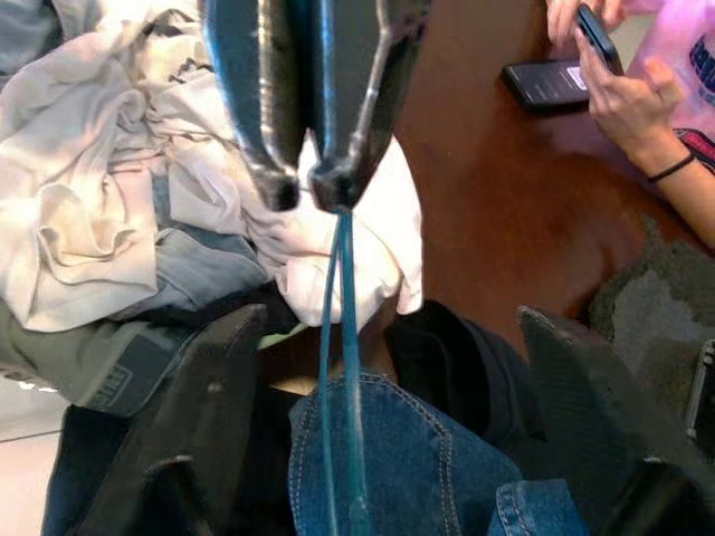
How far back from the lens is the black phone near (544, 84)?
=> Estimated at 58.5 centimeters.
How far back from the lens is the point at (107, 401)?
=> Estimated at 24.1 centimeters.
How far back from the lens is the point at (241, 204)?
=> Estimated at 33.1 centimeters.
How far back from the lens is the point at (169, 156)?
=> Estimated at 33.8 centimeters.
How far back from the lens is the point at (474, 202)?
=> Estimated at 47.6 centimeters.
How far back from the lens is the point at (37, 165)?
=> Estimated at 29.7 centimeters.
